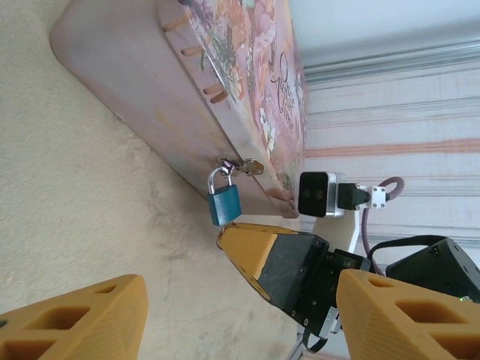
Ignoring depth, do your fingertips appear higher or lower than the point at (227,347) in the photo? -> The fingertips are higher in the photo.
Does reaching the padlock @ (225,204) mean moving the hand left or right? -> Left, that's it.
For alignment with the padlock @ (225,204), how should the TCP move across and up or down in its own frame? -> It's 0.012 meters left and 0.038 meters down in the gripper's frame.
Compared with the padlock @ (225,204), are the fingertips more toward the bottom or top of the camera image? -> The fingertips are nearer the bottom of the camera image than the padlock @ (225,204).
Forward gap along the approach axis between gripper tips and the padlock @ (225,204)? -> Looks like 0.116 meters.
